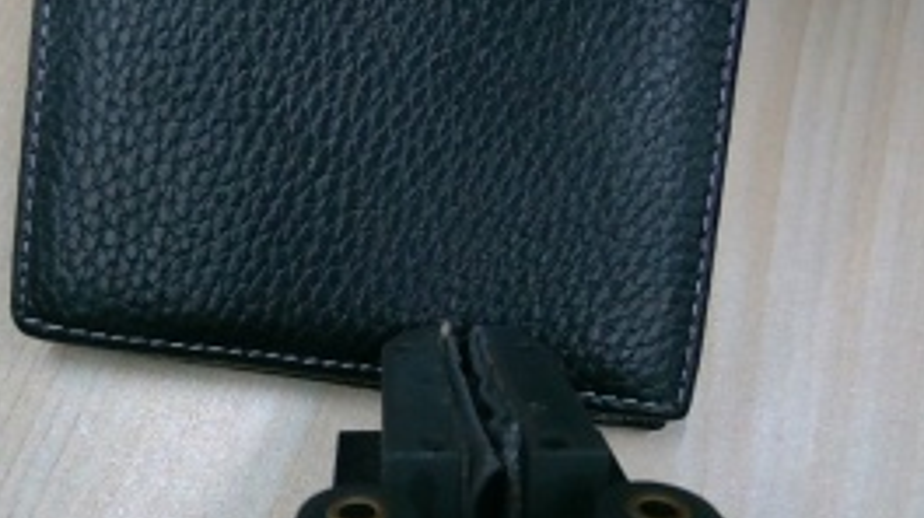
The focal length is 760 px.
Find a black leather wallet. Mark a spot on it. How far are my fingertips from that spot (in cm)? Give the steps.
Where the fingertips would meet: at (464, 386), depth ≈ 11.4 cm
Black leather wallet: at (376, 131), depth ≈ 11.3 cm
Forward = object depth - fingertip depth = 11.3 - 11.4 = -0.1 cm
Right of the fingertips ≈ -1.3 cm
Down from the fingertips ≈ -3.8 cm
Total distance = √(forward² + right² + down²) = √((-0.1)² + (-1.3)² + (-3.8)²) = 4.0 cm
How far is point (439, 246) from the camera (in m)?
0.102
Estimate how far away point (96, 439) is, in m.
0.114
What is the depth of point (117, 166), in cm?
11.1
